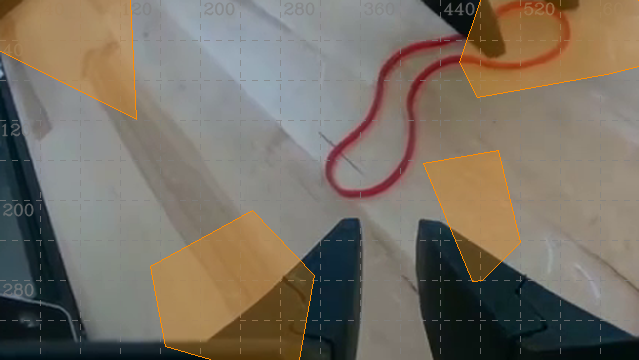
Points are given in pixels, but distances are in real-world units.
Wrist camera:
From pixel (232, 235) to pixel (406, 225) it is 8.6 cm.
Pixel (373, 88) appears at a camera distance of 24.1 cm.
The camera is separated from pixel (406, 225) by 19.9 cm.
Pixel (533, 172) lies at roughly 18.5 cm from the camera.
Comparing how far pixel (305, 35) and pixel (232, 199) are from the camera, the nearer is pixel (232, 199).
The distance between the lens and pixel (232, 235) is 23.6 cm.
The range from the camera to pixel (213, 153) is 27.0 cm.
